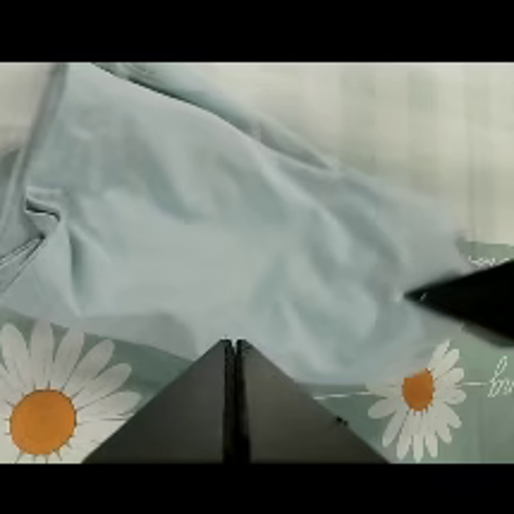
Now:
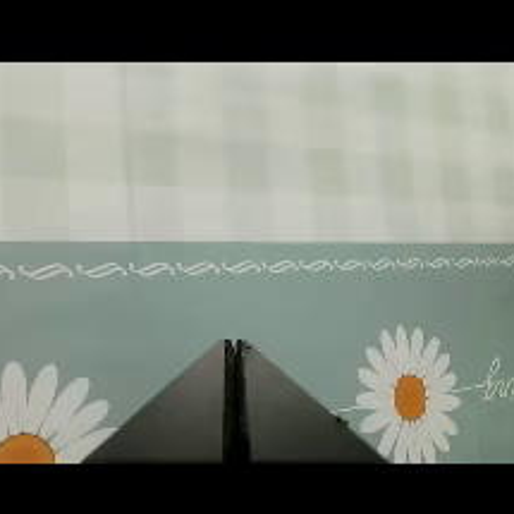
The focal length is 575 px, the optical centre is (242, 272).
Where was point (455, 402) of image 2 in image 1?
[460, 396]
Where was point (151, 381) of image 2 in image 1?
[173, 350]
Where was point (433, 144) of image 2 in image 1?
[461, 141]
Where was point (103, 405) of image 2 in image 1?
[126, 368]
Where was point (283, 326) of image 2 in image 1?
[302, 307]
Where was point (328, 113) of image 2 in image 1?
[362, 102]
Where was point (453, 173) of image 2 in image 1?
[477, 171]
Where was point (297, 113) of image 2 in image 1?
[332, 99]
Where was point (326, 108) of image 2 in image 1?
[360, 97]
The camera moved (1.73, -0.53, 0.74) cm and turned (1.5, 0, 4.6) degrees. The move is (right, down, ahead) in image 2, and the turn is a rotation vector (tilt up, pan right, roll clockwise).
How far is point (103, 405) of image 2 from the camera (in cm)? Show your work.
Match in image 1: (126, 368)
Lens distortion: small
Without the rotation = (126, 368) rotated by (-1.5, 0, -4.6) degrees = (134, 393)
Disparity in x = 134 - 103 = 31 px
Pixels from centre = 134 - 242 = -108 px
Depth = (focal length * move right - pixels from centre * move ahead) / disparity = (575 * 1.73 - (-108) * 0.74) / 31 = (994.75 - (-79.92)) / 31 = 1074.67 / 31 = 34.7 cm
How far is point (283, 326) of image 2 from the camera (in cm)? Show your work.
Match in image 1: (302, 307)
Lens distortion: small
Without the rotation = (302, 307) rotated by (-1.5, 0, -4.6) degrees = (305, 317)
Disparity in x = 305 - 283 = 22 px
Pixels from centre = 305 - 242 = 63 px
Depth = (focal length * move right - pixels from centre * move ahead) / disparity = (575 * 1.73 - 63 * 0.74) / 22 = (994.75 - 46.62) / 22 = 948.13 / 22 = 43.1 cm
